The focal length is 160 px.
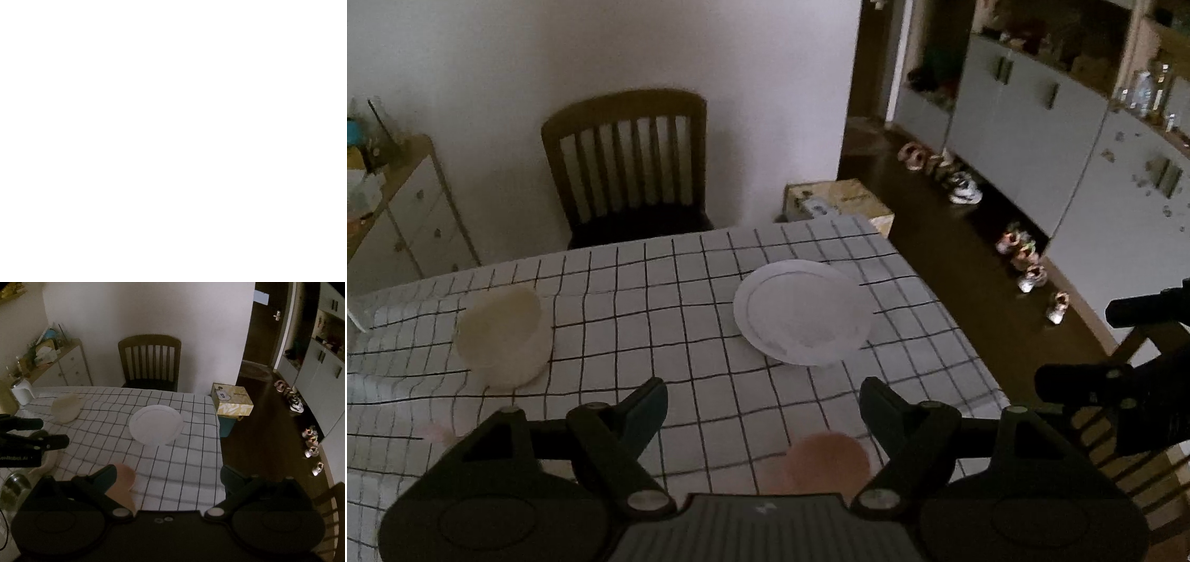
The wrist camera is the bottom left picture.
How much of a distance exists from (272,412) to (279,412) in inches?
5.19

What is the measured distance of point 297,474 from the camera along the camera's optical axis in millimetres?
1105

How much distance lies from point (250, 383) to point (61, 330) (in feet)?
7.689

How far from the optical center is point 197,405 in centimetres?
53.3

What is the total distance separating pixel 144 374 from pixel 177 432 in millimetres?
919

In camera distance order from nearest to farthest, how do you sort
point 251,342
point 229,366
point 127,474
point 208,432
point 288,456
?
point 127,474 < point 208,432 < point 229,366 < point 288,456 < point 251,342

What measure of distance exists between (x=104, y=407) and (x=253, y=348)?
2777mm

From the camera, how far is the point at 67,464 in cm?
37.5

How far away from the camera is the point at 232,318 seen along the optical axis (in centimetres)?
82.0

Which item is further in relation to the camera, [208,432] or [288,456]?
[288,456]

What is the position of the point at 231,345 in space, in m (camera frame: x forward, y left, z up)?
(0.973, -0.440, 0.589)

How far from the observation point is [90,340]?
1066mm

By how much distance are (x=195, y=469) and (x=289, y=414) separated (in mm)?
1943

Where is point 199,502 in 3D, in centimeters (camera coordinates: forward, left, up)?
(32.3, -6.5, -16.3)

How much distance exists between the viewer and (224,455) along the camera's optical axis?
1282 mm

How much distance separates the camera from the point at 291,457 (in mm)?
1228

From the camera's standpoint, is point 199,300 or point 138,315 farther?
point 138,315

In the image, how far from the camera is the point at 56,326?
936mm

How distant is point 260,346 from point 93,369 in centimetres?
264.1

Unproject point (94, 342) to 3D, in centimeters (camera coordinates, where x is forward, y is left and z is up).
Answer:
(108.0, 62.1, 70.7)

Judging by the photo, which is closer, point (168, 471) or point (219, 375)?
point (168, 471)

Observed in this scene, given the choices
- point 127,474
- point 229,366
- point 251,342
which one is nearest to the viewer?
point 127,474

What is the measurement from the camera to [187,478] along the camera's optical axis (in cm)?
36.4
